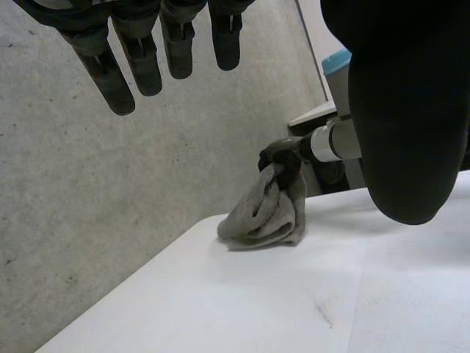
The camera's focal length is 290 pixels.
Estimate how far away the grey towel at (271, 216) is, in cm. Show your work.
Real span ≈ 18.5 cm
Edge pixels: (246, 248), (302, 178)
Apparent span = √((302 − 246)² + (248 − 178)²) = 90 px
Depth = focal length × real span ÷ apparent span = 290 × 18.5 ÷ 90 = 59.6 cm
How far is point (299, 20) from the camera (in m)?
2.404
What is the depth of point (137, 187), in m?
0.778
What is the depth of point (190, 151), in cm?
97.9
